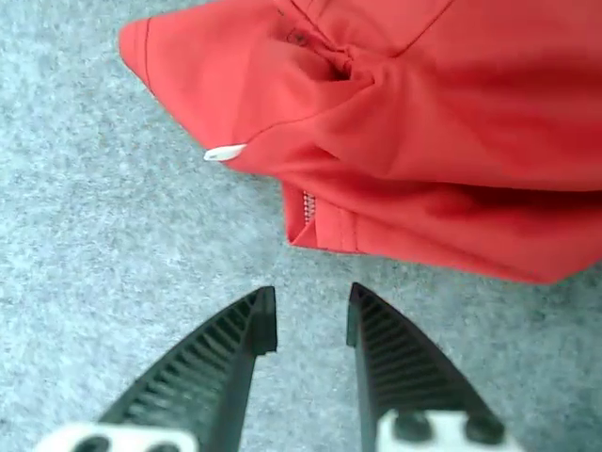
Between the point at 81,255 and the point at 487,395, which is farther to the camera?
the point at 81,255

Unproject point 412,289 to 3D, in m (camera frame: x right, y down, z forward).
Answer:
(0.059, 0.033, 0.222)

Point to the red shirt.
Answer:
(415, 142)

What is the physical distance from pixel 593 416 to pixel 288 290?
17.1 centimetres

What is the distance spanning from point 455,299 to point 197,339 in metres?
0.16

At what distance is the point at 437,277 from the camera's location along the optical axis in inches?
8.64

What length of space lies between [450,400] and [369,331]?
1.17 inches

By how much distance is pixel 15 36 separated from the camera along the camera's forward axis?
23.3 centimetres

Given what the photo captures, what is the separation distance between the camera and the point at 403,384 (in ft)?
0.29

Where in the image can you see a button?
[299,37]

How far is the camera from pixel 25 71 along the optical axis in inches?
9.25

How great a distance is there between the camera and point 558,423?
221 millimetres

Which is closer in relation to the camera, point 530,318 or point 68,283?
point 530,318

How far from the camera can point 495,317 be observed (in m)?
0.22

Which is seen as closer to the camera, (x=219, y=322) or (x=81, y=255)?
(x=219, y=322)

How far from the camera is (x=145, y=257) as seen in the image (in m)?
0.24

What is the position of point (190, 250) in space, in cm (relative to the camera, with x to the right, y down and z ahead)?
(-6.1, 1.3, 23.7)

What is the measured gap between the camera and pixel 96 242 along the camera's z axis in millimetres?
244

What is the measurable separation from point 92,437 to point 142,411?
0.42 inches
